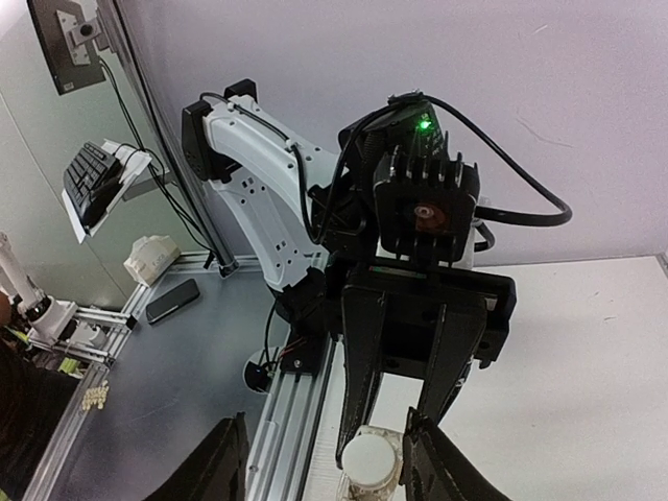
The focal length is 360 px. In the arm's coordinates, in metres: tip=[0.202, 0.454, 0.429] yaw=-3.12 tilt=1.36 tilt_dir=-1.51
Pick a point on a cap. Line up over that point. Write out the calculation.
Cap: pixel (371, 459)
Spot straight below the gripper: below the picture
Error right in the picture ~ 0.010 m
Error up in the picture ~ -0.007 m, after correcting for the viewing angle (in raw pixels, the point is above the landing spot)
Picture right, in the arm's axes = (cos(yaw), sin(yaw)) = (cos(-3.12), sin(-3.12)) = (-1.000, -0.022)
Picture up, in the arm's axes = (-sin(yaw), cos(yaw)) = (0.022, -1.000)
Move = error right * picture right + error up * picture up = 0.010 * (-1.000, -0.022) + (-0.007) * (0.022, -1.000) = (-0.010, 0.007) m
Goal = tip + move = (0.202, 0.454) + (-0.010, 0.007) = (0.192, 0.461) m
Length of the move = sqrt((-0.010)**2 + 0.007**2) = 0.012 m
Lined up before the move (within 0.02 m)? 0.012 < 0.02, so yes
